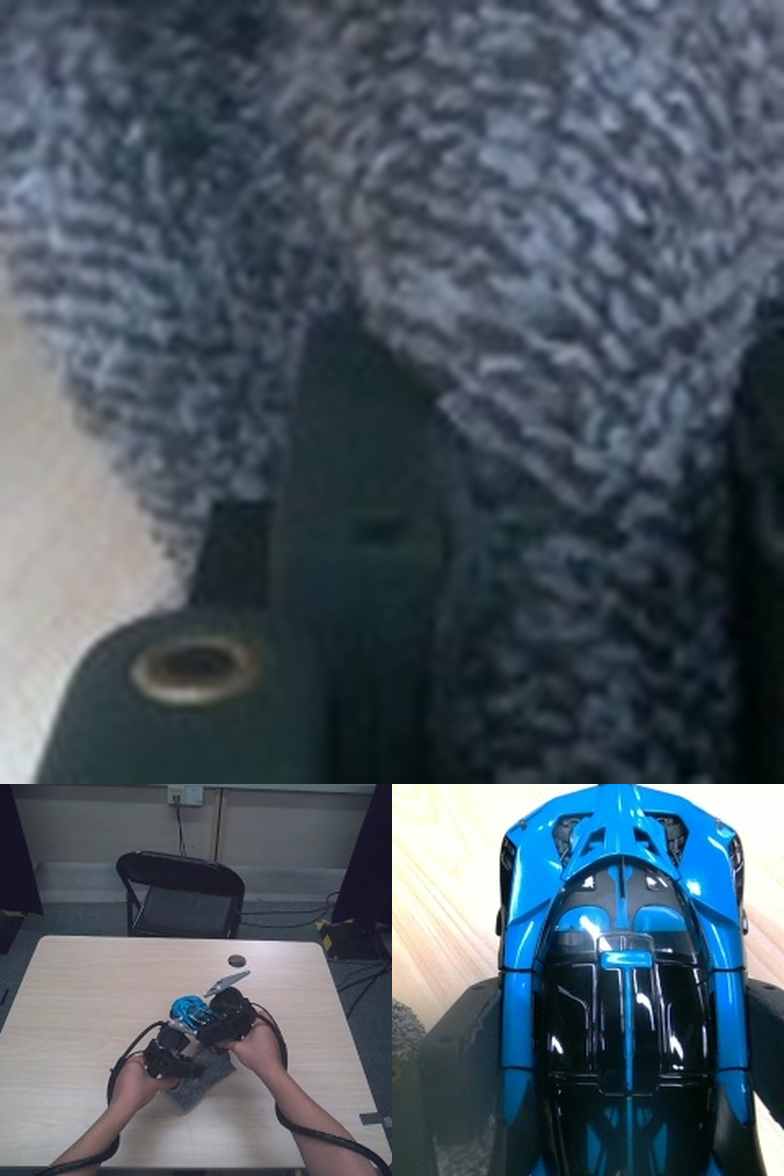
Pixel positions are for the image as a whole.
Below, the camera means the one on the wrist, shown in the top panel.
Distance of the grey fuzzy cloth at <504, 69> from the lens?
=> 91 mm.
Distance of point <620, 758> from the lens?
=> 82 mm.
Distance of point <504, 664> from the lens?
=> 84 mm.
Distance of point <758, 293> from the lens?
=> 94 mm.
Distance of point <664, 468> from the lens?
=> 87 mm.
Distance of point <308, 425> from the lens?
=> 86 mm.
